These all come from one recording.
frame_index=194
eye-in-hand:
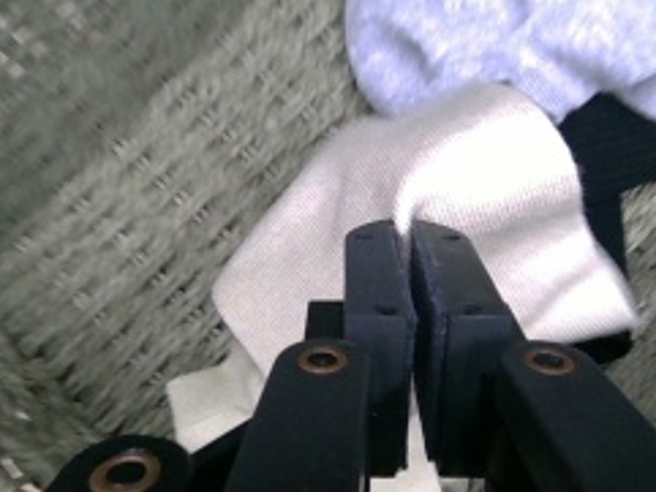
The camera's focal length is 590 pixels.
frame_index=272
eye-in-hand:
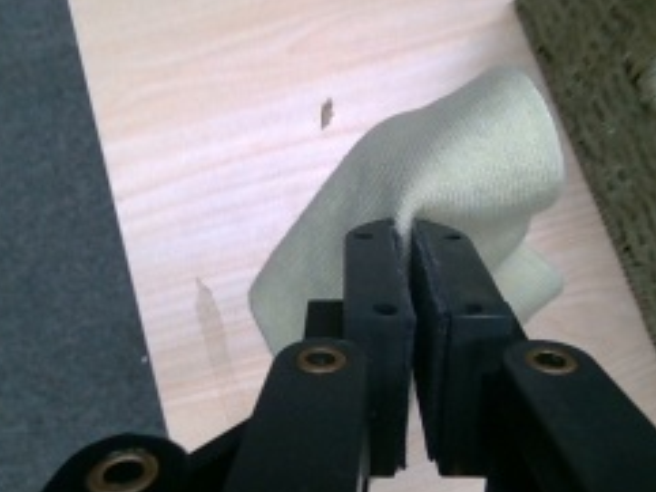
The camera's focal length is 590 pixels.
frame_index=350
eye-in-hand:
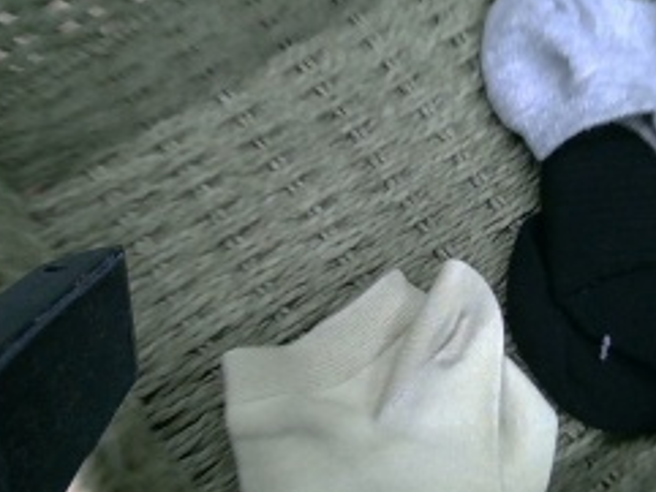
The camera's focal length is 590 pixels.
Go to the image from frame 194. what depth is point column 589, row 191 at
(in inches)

Somewhere near 7.7 inches.

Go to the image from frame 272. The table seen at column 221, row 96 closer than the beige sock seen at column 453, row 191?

nope

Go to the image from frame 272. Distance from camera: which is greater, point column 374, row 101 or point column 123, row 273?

It would be point column 123, row 273.

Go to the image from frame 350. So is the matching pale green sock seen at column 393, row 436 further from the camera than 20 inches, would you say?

nope

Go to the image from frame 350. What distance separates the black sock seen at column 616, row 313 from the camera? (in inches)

7.2 inches, roughly.

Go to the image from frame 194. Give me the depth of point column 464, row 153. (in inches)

Point column 464, row 153 sits about 5.4 inches away.

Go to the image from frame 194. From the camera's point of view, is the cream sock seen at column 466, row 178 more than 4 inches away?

yep

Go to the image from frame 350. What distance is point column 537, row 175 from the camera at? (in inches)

Point column 537, row 175 sits about 8.0 inches away.

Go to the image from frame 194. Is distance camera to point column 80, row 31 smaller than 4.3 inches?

nope

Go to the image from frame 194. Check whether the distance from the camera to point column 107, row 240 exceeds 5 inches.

yep

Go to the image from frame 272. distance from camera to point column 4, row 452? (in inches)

Estimated at 34.4 inches.

